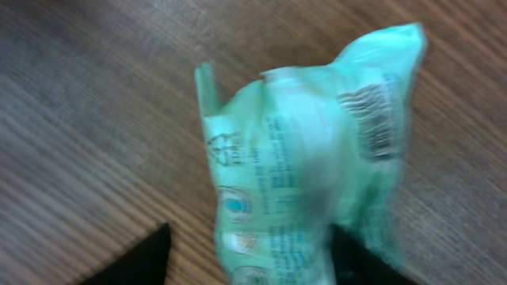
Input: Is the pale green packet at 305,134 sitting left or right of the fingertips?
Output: Right
